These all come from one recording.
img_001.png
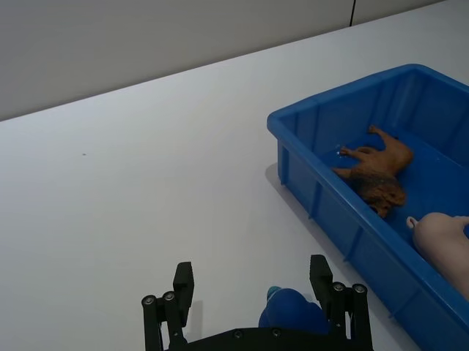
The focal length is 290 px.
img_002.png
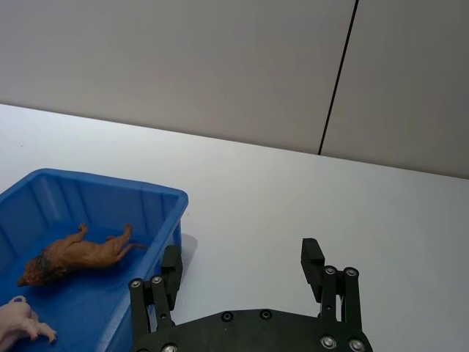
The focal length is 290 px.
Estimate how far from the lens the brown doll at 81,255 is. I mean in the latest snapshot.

Approx. 27.8cm.

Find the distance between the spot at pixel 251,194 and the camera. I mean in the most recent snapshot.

Approx. 41.6cm.

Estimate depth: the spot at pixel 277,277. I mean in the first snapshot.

Approx. 22.3cm.

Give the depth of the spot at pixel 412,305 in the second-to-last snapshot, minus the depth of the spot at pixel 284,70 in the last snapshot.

-29.0cm.

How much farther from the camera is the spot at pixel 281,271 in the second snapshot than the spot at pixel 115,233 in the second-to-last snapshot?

6.3cm.

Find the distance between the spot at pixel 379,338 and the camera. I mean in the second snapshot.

Approx. 25.5cm.

